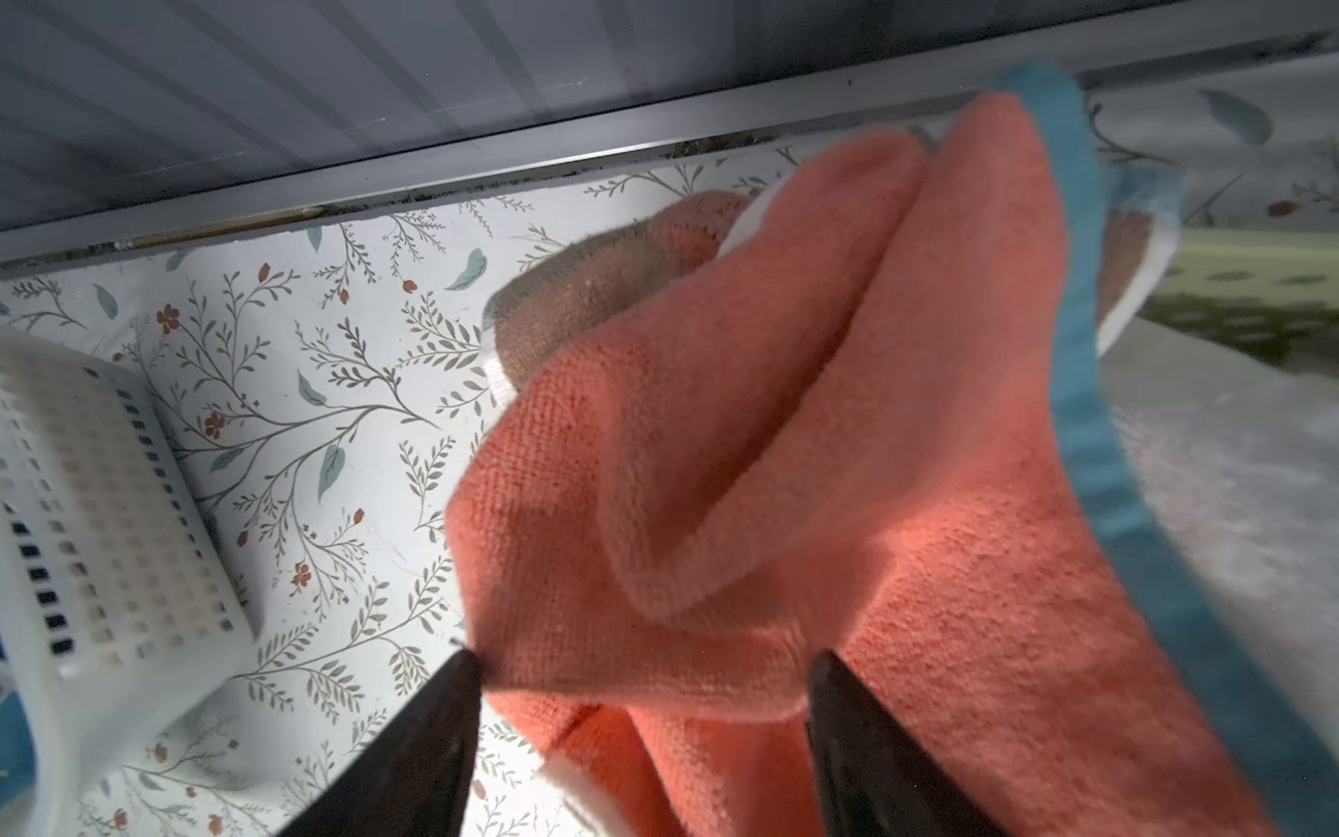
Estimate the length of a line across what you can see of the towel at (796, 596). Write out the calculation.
True size ≈ 16.0 cm
Edge pixels: (499, 710), (1127, 471)
Size in the image = √((1127 − 499)² + (710 − 471)²) = 672 px
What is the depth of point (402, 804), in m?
0.062
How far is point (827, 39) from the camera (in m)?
0.217
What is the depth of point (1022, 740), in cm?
10.3
